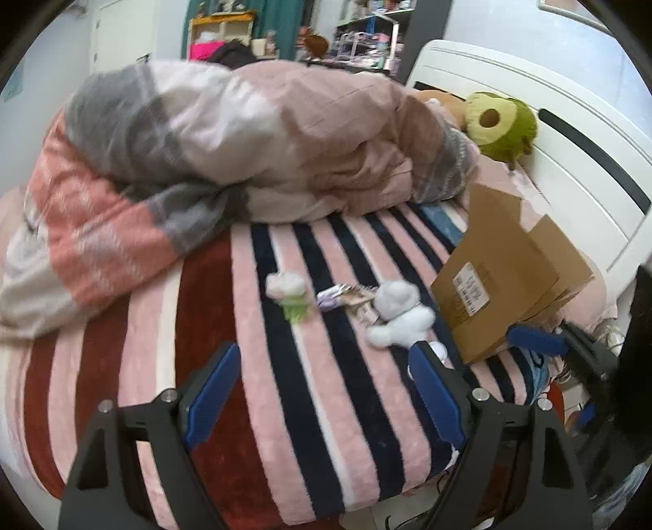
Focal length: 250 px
Q: For my depth test, please say which of the white plush toy at (397, 314) and the spot at pixel (226, 452) is the farther object.
A: the white plush toy at (397, 314)
Q: How do the spot at pixel (203, 445) and the cardboard box at (501, 281) compare, which is closer to the camera?
A: the spot at pixel (203, 445)
Q: which one closer to camera, the spot at pixel (339, 434) or the spot at pixel (488, 104)?
A: the spot at pixel (339, 434)
Q: Give me the range from the camera to the spot at pixel (451, 178). Answer in cm.
A: 48.7 cm
